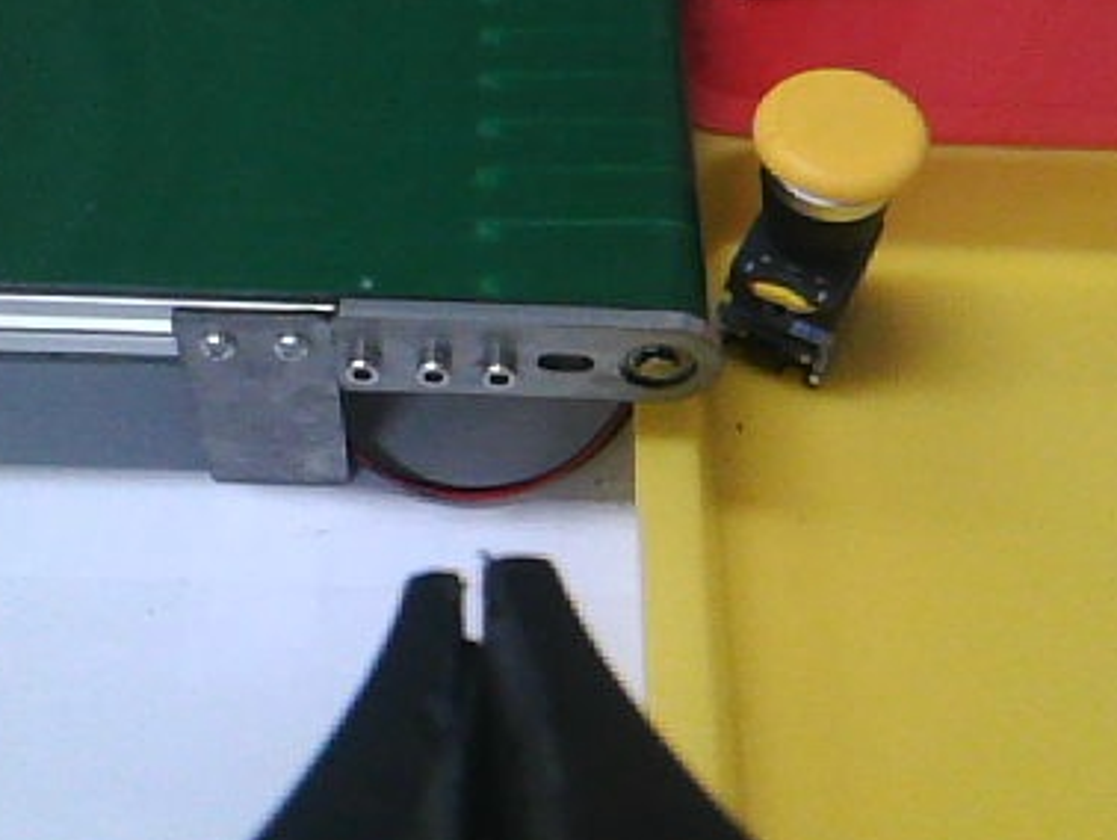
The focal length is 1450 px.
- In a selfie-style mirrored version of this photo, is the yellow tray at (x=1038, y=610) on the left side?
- Yes
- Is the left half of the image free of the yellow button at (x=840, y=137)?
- Yes
